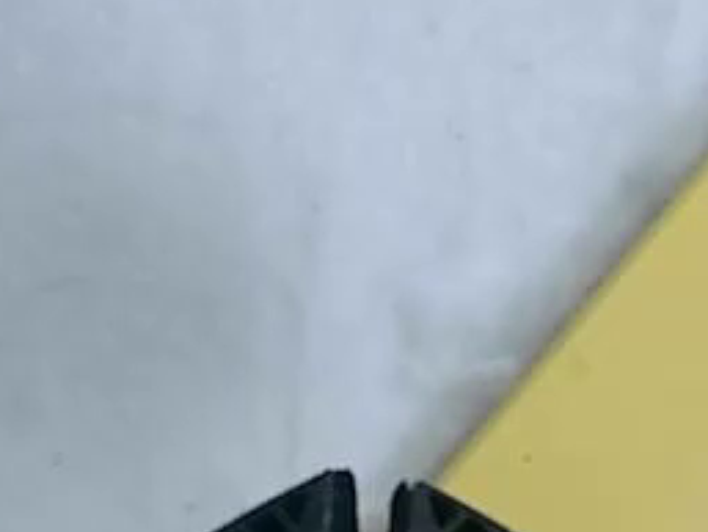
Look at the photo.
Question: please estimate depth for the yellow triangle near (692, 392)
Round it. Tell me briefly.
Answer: Somewhere near 16 cm.

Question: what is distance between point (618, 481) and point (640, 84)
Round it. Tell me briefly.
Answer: Best guess: 5 cm.

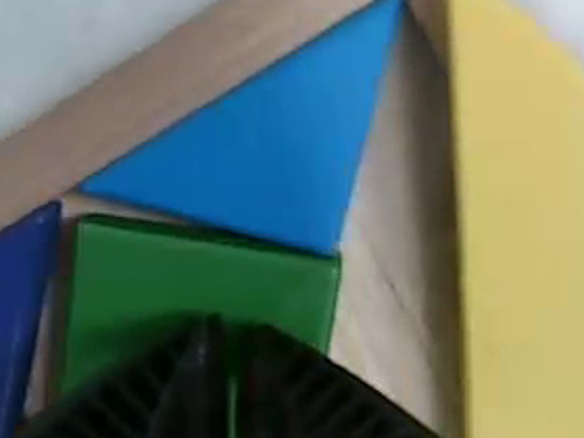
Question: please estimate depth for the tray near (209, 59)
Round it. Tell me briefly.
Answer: Somewhere near 12 cm.

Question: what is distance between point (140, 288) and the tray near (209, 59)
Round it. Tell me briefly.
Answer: Best guess: 3 cm.

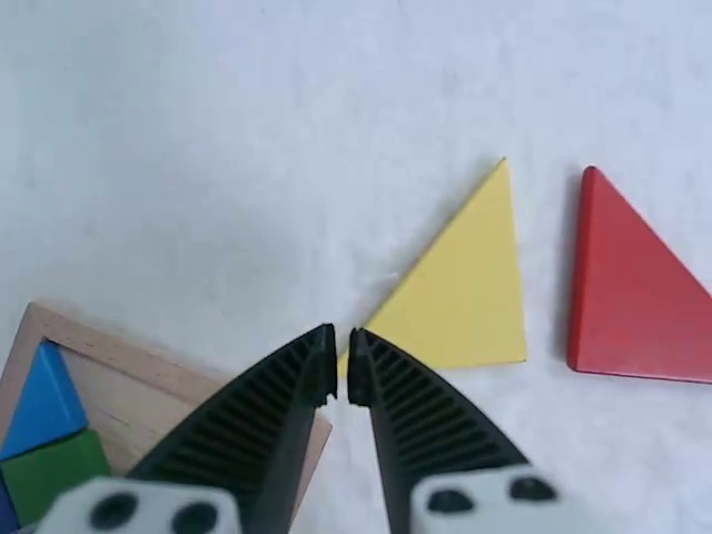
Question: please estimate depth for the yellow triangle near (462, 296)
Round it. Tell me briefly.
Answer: Somewhere near 18 cm.

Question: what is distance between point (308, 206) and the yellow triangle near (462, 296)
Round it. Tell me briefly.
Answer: Best guess: 7 cm.

